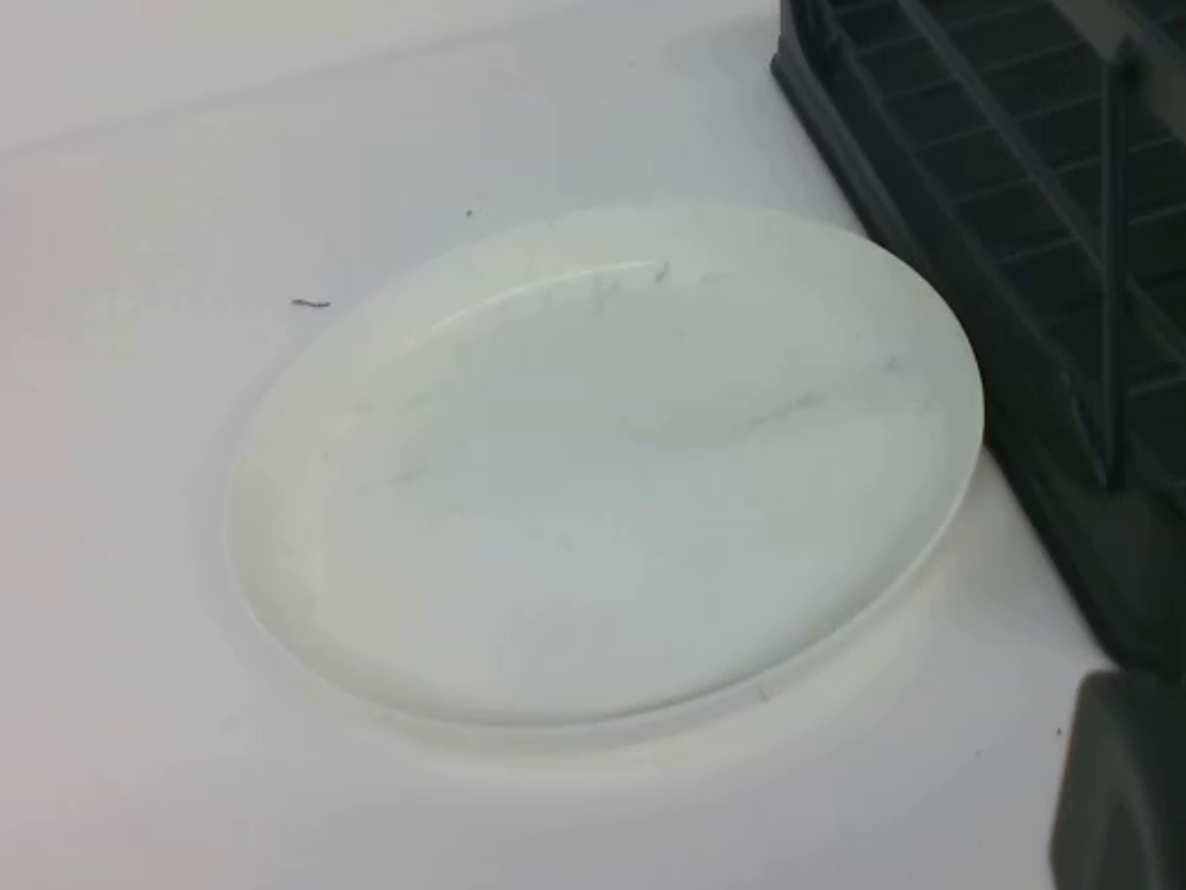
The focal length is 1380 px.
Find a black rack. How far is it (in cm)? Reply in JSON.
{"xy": [1113, 234], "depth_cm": 27.7}
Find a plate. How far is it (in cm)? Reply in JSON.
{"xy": [623, 461], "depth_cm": 36.4}
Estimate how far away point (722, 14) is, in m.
0.545
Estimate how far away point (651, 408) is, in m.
0.378
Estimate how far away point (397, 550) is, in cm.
35.2
